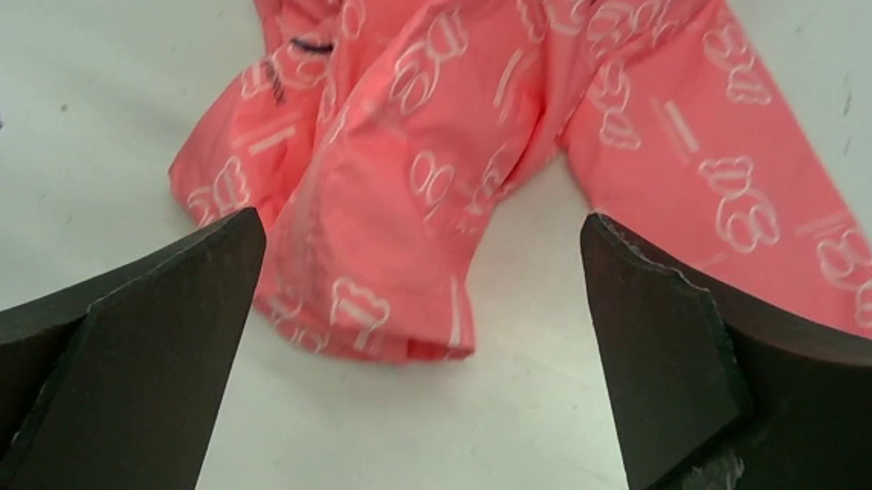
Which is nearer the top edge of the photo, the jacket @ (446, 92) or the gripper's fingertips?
The jacket @ (446, 92)
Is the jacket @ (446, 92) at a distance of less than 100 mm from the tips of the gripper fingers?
No
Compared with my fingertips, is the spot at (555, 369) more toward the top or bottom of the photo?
Bottom
